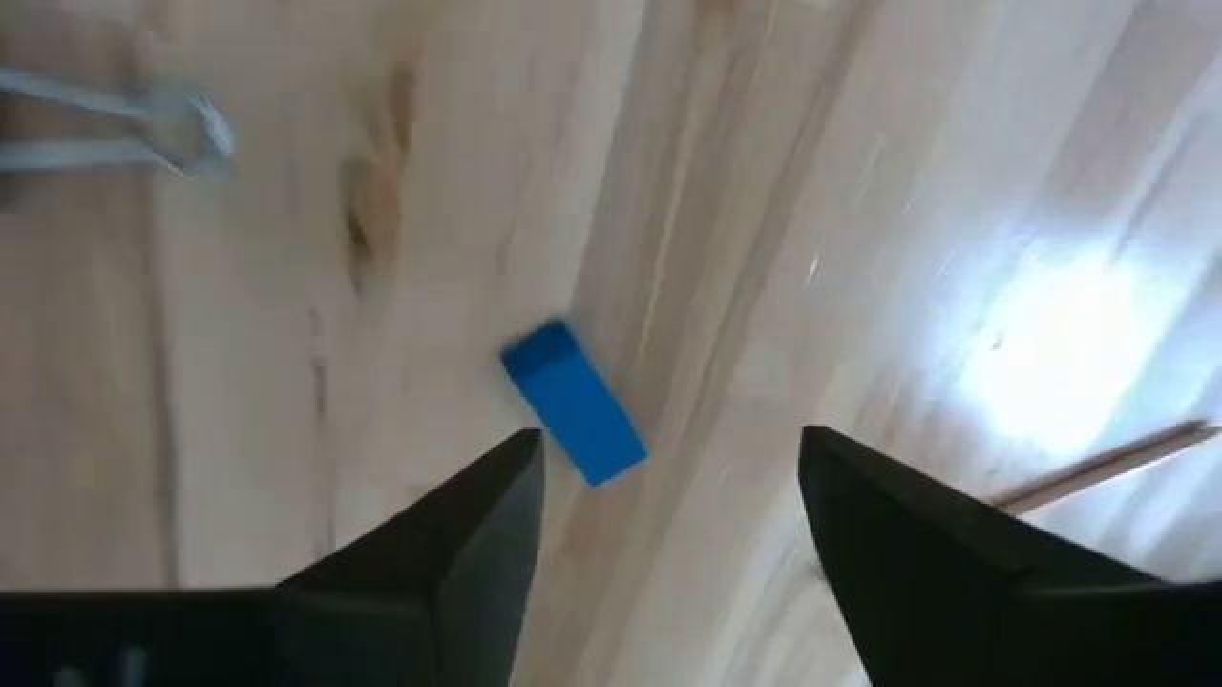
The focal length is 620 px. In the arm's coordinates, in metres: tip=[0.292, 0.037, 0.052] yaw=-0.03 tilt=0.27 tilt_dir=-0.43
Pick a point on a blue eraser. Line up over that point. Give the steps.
Blue eraser: pixel (548, 369)
Spot straight below the gripper: (602, 307)
Offset right in the picture ≈ -0.016 m
Offset up in the picture ≈ -0.015 m
Picture right, in the arm's axes = (cos(yaw), sin(yaw)) = (cos(-0.03), sin(-0.03)) = (1.000, -0.030)
Picture up, in the arm's axes = (-sin(yaw), cos(yaw)) = (0.030, 1.000)
Move = offset right · picture right + offset up · picture up = -0.016 · (1.000, -0.030) + (-0.015) · (0.030, 1.000) = (-0.016, -0.015) m
Target = tip + move = (0.292, 0.037) + (-0.016, -0.015) = (0.276, 0.022) m
Length of the move = √((-0.016)² + (-0.015)²) = 0.022 m
Lined up to begin with (within 0.02 m)? 0.022 ≥ 0.02, so no
